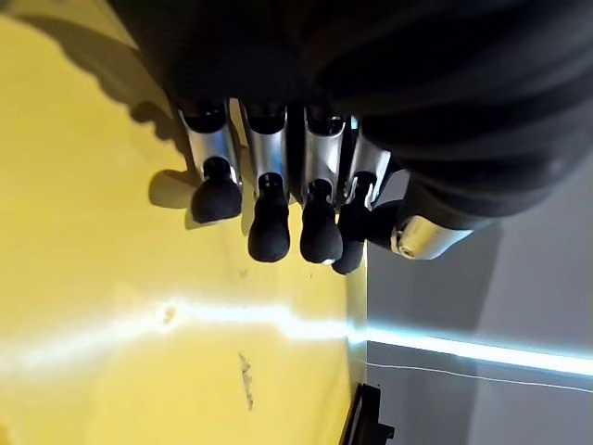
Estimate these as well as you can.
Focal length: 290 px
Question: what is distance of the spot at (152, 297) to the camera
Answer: Depth: 109 mm.

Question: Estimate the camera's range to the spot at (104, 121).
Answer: About 91 mm.

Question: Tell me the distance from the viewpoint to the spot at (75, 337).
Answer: Approximately 85 mm.

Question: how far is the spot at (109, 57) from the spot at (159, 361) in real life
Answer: Around 106 mm.

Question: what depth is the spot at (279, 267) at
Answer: Roughly 201 mm from the viewpoint.

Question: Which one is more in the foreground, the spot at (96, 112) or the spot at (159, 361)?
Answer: That would be the spot at (96, 112).

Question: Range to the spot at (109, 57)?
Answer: Roughly 91 mm.

